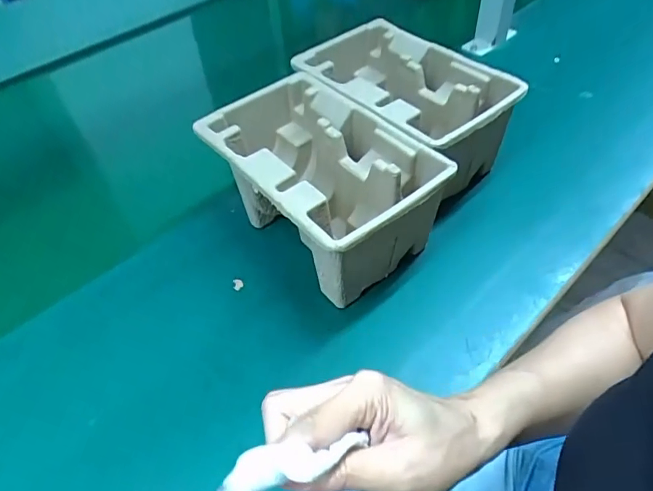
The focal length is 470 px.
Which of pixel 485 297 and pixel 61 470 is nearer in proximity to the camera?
pixel 61 470

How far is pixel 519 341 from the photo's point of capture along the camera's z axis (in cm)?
41.4

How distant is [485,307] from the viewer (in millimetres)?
441

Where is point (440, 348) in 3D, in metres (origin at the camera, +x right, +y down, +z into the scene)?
(0.100, 0.090, 0.411)

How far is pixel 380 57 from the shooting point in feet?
1.858

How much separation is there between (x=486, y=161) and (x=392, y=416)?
370 millimetres

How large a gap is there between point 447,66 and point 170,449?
18.84 inches

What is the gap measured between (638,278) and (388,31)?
2.337ft

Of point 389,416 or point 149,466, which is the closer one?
point 389,416

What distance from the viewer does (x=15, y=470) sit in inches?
14.63

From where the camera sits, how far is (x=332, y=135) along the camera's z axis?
17.62 inches

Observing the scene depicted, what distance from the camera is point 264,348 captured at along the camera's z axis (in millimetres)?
418

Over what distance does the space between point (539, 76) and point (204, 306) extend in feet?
1.863

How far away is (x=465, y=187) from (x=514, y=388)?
294 millimetres

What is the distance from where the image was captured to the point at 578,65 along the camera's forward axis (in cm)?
70.7

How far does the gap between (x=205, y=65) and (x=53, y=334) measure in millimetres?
1222

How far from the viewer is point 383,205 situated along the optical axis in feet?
1.457

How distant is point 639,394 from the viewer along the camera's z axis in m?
0.234

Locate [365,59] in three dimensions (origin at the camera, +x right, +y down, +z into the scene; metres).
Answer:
(0.048, -0.230, 0.579)

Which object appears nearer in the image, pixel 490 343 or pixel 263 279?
pixel 490 343

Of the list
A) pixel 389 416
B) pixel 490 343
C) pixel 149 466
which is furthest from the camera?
pixel 490 343

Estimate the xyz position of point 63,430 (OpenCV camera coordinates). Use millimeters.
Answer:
(-218, 153, 388)

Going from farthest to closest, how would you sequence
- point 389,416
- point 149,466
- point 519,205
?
point 519,205 > point 149,466 > point 389,416
